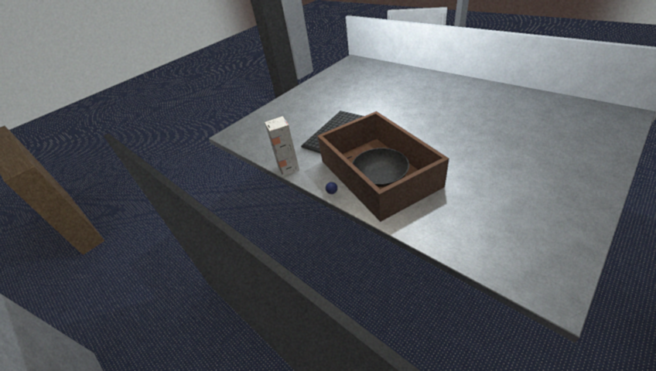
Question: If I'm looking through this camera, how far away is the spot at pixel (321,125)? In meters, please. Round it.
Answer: About 1.5m.

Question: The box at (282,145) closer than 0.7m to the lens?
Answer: No.

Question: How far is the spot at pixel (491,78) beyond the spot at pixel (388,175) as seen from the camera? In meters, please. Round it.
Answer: About 0.4m.

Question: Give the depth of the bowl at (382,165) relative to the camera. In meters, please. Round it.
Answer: About 1.2m.

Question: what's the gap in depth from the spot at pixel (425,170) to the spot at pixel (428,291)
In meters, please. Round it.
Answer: About 0.7m.

